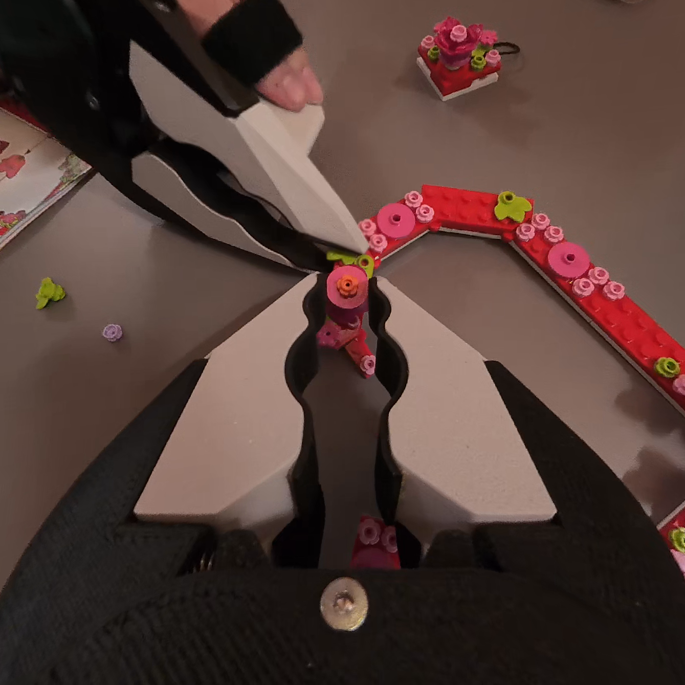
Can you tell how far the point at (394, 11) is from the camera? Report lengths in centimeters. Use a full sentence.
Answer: The z-distance from the camera to the point at (394, 11) is 23.4 cm.
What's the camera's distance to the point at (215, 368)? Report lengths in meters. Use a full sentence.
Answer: From the viewpoint of this photo, the point at (215, 368) is 0.095 m away.
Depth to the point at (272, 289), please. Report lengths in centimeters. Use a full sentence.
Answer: Seen from the camera, the point at (272, 289) lies at a depth of 18.6 cm.
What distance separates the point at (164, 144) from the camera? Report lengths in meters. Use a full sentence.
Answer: From the lens, the point at (164, 144) is about 0.164 m away.
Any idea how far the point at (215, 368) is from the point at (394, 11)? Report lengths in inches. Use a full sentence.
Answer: The segment joining the point at (215, 368) and the point at (394, 11) has a length of 10.0 in.
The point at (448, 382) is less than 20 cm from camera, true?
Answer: Yep.
